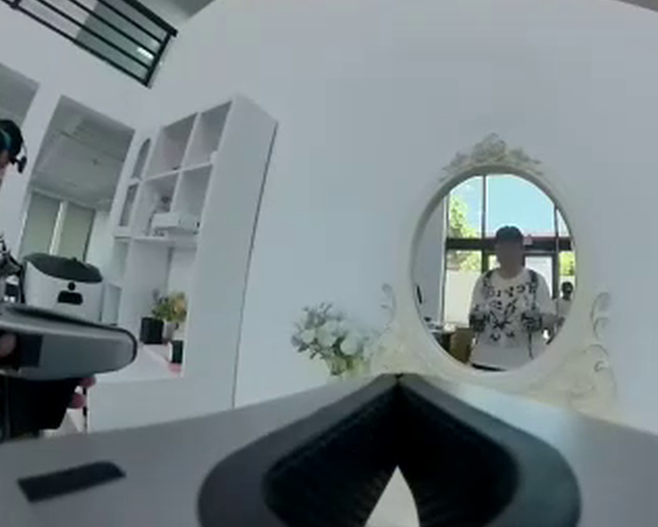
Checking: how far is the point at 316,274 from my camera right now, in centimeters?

Roughly 108.3 centimeters.

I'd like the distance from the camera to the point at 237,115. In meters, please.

The depth is 1.247 meters.

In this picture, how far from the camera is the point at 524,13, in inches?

The camera is 30.1 inches from the point at 524,13.

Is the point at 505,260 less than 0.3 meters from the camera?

Nope.

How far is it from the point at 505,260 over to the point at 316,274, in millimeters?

Approximately 607 millimeters.

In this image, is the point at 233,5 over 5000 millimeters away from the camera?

Nope.

